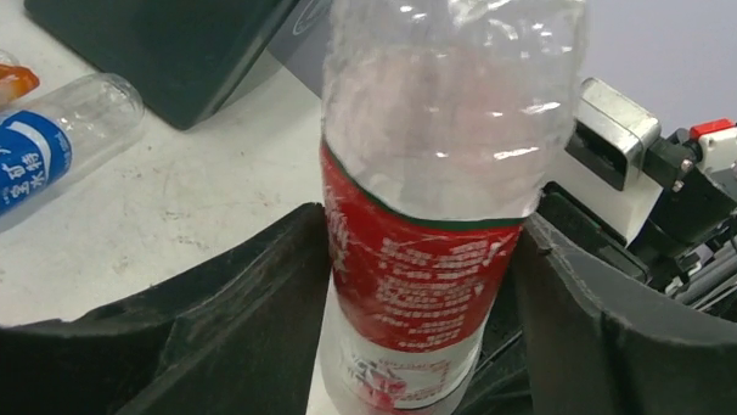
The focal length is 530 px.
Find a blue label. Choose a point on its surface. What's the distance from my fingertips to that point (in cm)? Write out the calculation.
Where the fingertips would meet: at (417, 215), depth ~ 14.9 cm
Blue label: at (21, 157), depth ~ 37.1 cm
Forward = object depth - fingertip depth = 37.1 - 14.9 = 22.2 cm
Right of the fingertips ~ -29.1 cm
Down from the fingertips ~ -1.5 cm
Straight-line distance = sqrt(forward**2 + right**2 + down**2) = sqrt(22.2**2 + (-29.1)**2 + (-1.5)**2) = 36.6 cm
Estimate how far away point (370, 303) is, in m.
0.127
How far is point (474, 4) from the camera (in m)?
0.091
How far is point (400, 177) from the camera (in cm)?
10.3
